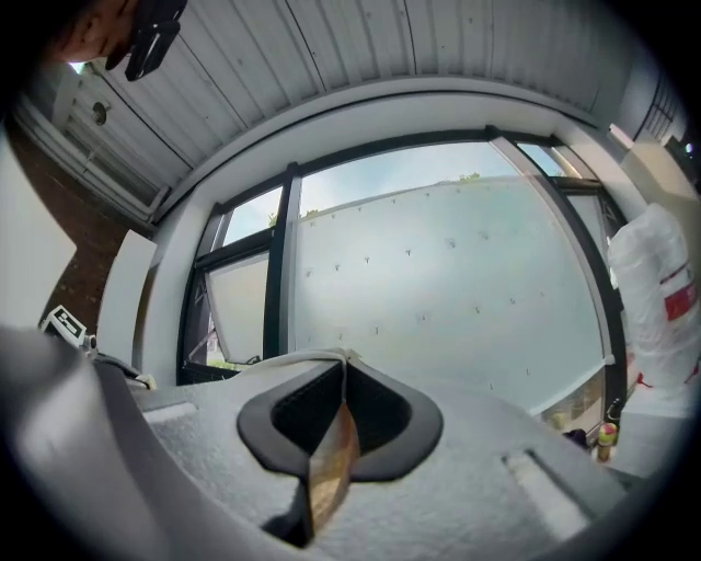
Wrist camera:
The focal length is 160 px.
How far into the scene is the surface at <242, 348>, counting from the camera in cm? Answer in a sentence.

I'd say 83.1cm.

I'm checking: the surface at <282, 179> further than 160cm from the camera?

No.

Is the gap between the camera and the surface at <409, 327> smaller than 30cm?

No.

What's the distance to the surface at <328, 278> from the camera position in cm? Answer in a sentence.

That's 77.4cm.

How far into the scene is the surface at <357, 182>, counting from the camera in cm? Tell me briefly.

About 98.1cm.

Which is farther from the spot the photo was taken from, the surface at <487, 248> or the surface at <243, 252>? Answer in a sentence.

The surface at <243, 252> lies farther out.

